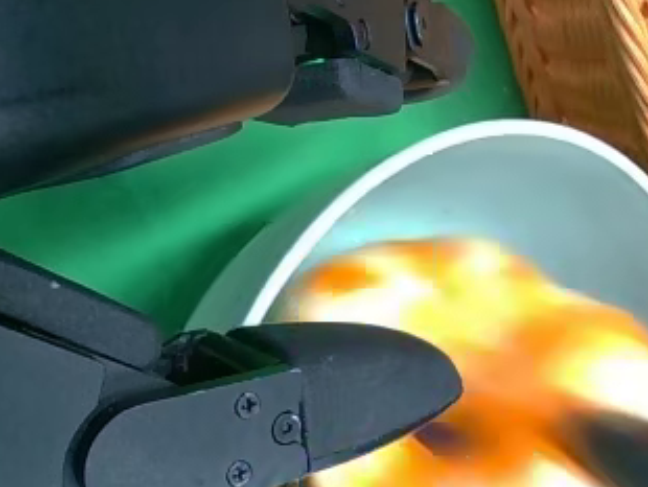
whats closer to the camera pixel x=36, y=249 or pixel x=256, y=166
Format: JSON
=> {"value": "pixel x=36, y=249"}
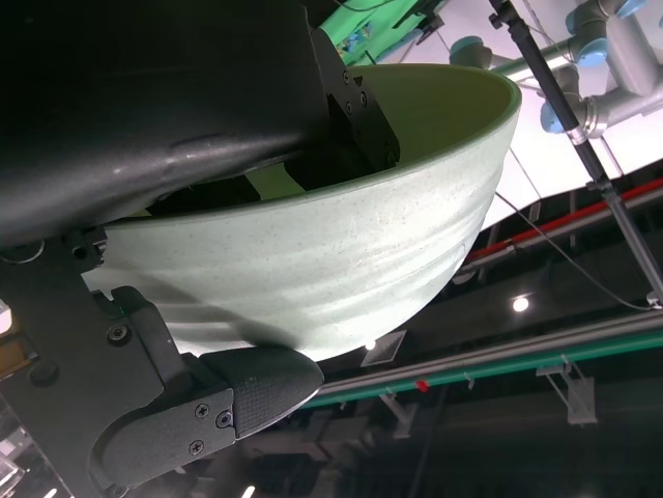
whats closer to the camera pixel x=597, y=333 or pixel x=401, y=402
Format: JSON
=> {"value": "pixel x=597, y=333"}
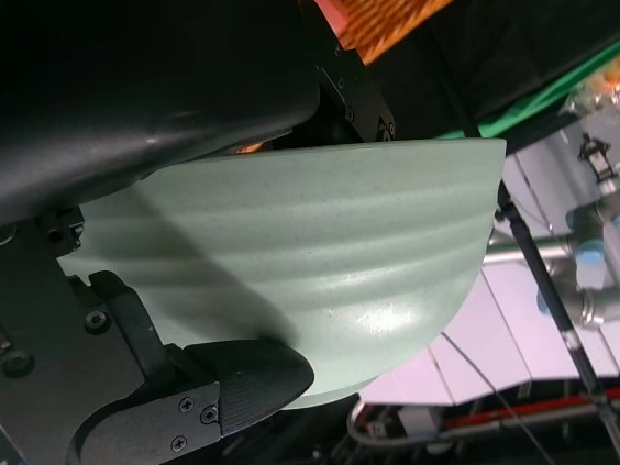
whats closer to the camera pixel x=489, y=300 or pixel x=269, y=312
Format: JSON
=> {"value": "pixel x=269, y=312"}
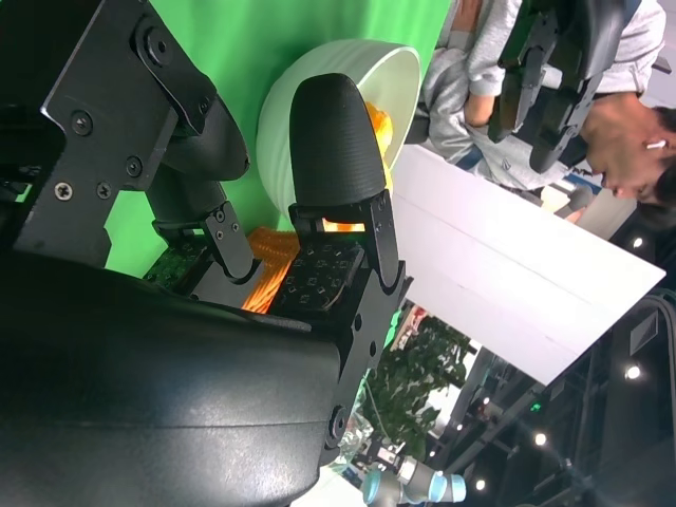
whats closer to the camera pixel x=518, y=91 or pixel x=451, y=351
Format: JSON
=> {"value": "pixel x=518, y=91"}
